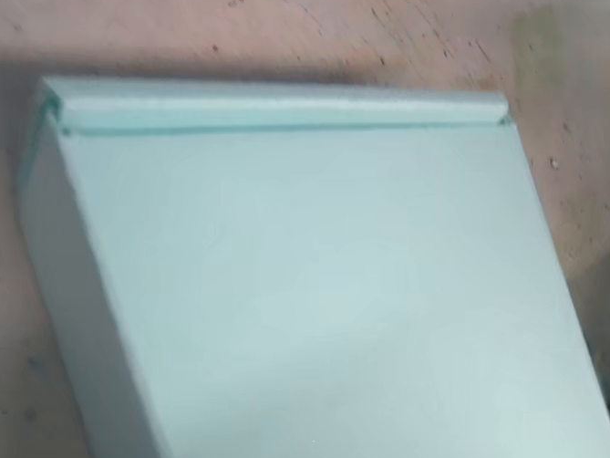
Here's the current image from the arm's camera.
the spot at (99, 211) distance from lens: 10 centimetres
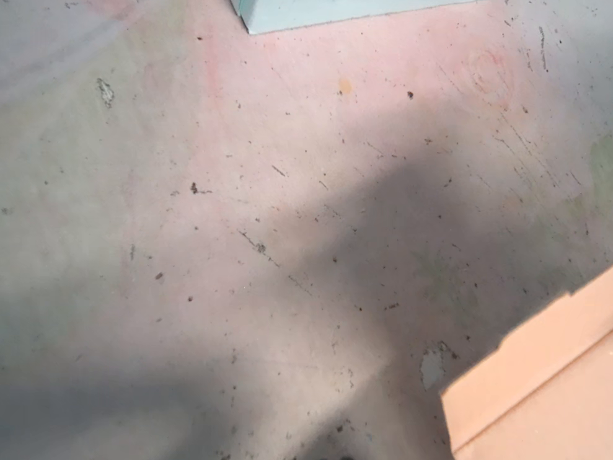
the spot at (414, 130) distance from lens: 18 centimetres
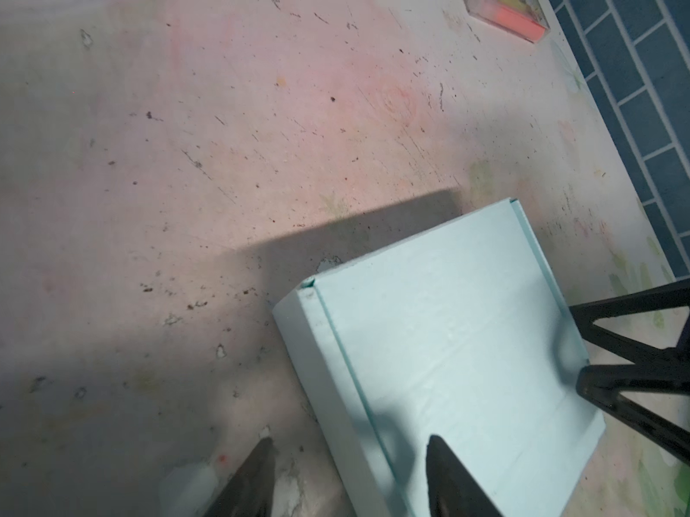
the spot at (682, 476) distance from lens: 27 centimetres
